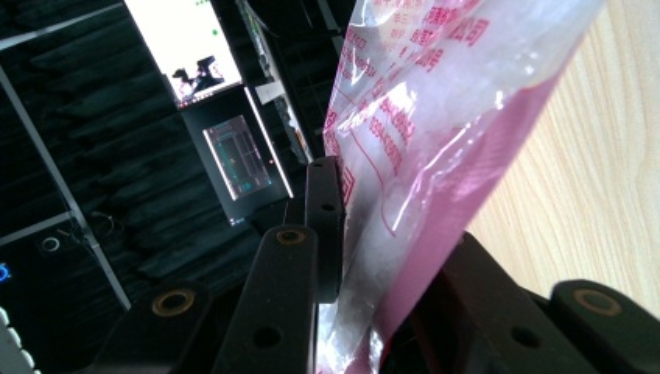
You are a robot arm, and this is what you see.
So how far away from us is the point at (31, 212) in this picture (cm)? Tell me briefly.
Seen from the camera, the point at (31, 212) lies at a depth of 243.7 cm.
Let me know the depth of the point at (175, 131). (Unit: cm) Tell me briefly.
The distance between the lens and the point at (175, 131) is 241.9 cm.
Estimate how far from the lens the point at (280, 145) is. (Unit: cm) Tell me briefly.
The point at (280, 145) sits 187.8 cm from the camera.
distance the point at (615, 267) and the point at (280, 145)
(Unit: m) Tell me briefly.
Going straight from the point at (615, 267) to the point at (280, 145) covers 1.710 m.
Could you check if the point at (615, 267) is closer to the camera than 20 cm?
Nope
